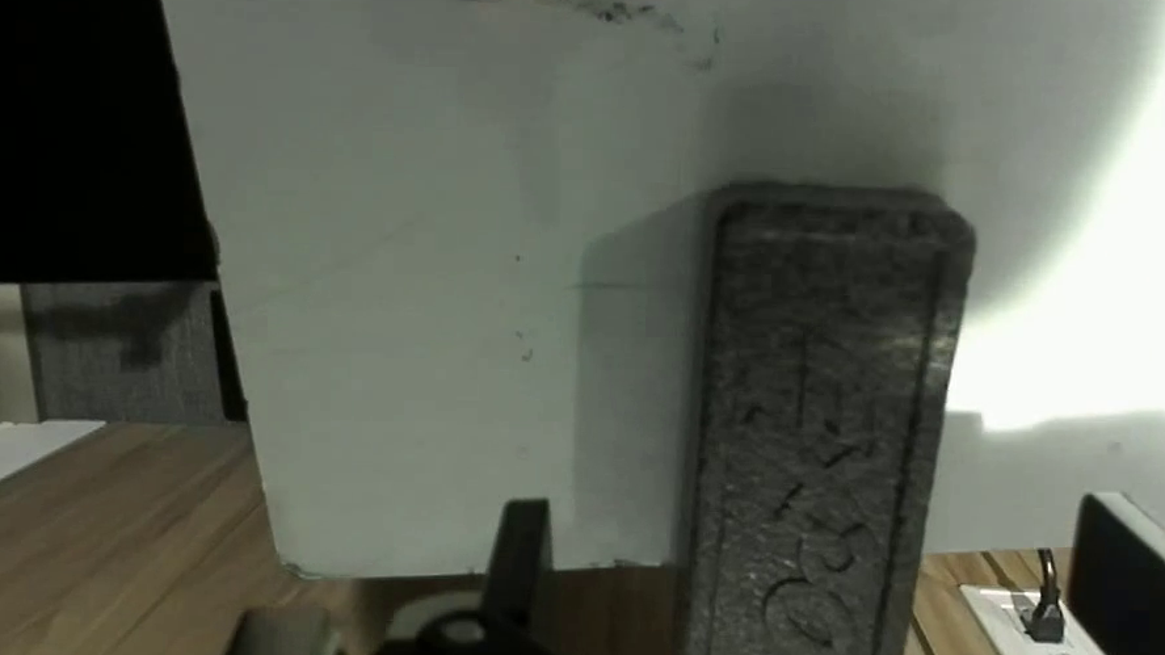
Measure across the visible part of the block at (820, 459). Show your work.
Real size ≈ 5.1 cm
Edge pixels: (686, 447), (934, 470)
Size in pixels = √((934 - 686)² + (470 - 447)²) = 249 px
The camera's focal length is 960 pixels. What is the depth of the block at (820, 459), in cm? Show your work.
Distance = focal length · real size / size in pixels = 960 · 5.1 / 249 = 19.7 cm
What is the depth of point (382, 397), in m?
0.230
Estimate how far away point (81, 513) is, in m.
0.985
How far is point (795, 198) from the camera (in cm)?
19.0
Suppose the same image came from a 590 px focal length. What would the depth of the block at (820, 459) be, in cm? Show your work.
Distance = focal length · real size / size in pixels = 590 · 5.1 / 249 = 12.1 cm
